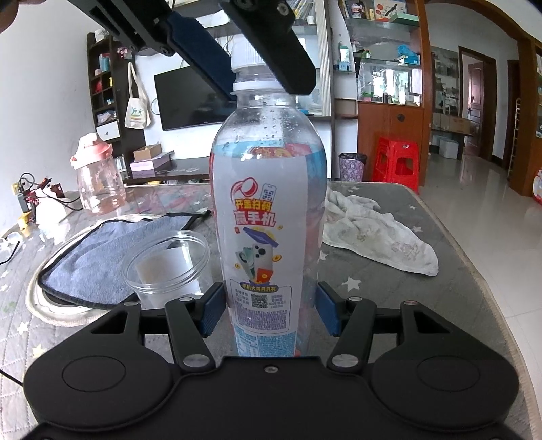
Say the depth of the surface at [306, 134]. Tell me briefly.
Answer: Around 9.2 centimetres.
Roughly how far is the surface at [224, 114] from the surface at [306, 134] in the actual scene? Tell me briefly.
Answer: The distance is about 237.0 centimetres.
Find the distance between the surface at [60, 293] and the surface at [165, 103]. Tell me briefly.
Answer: Just about 242.5 centimetres.
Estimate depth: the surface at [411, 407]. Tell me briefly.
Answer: Somewhere near 3.6 centimetres.
